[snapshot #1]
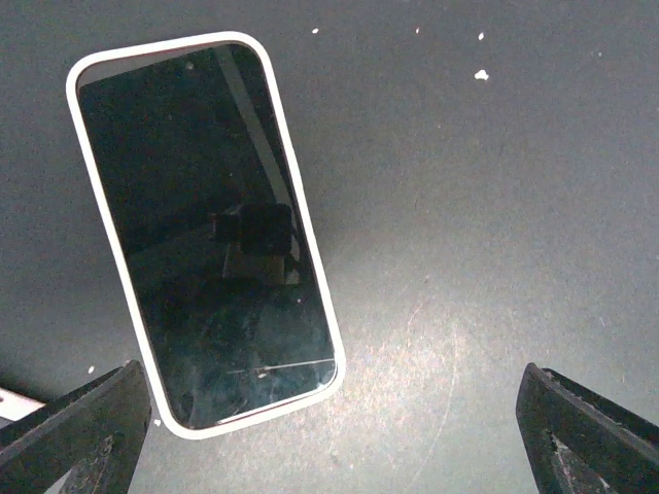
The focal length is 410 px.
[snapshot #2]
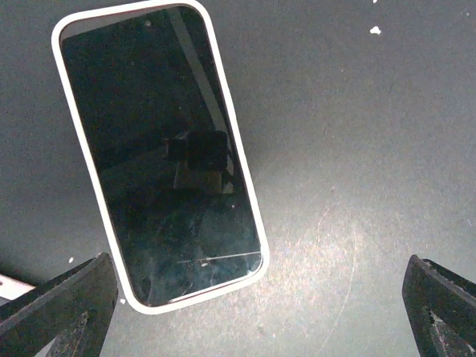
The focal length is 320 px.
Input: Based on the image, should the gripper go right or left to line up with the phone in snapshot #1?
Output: left
